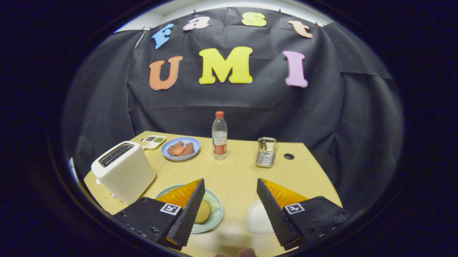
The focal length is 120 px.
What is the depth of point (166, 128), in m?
0.828
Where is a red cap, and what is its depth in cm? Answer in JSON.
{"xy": [219, 115], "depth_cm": 42.7}
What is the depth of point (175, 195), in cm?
8.9
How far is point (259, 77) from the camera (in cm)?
64.9
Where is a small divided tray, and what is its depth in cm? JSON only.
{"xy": [153, 141], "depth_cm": 58.5}
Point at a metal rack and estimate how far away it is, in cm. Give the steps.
Location: (267, 152)
Edges: (257, 151), (276, 153)
Apparent span = sqrt((276 - 257)**2 + (153 - 151)**2) = 19 px
Physical span ~ 7.4 cm
Depth = focal length * physical span / apparent span = 120 * 7.4 / 19 = 46.7 cm
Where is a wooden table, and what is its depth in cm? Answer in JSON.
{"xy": [232, 175], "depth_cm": 40.2}
